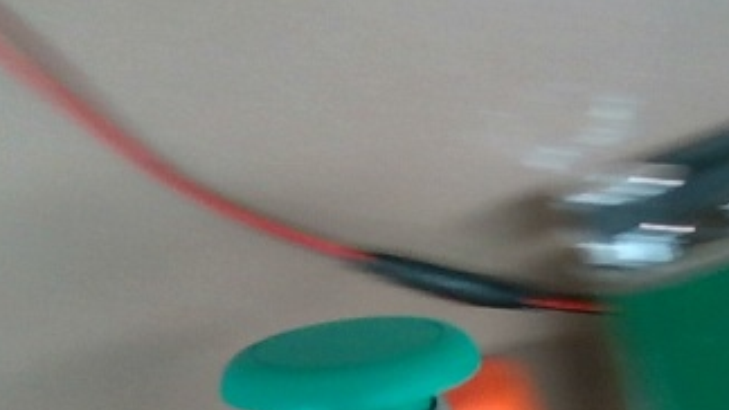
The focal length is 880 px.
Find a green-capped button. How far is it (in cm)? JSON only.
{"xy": [345, 384], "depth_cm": 12.4}
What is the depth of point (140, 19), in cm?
25.8
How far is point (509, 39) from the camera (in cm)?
27.1
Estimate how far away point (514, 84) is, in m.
0.276
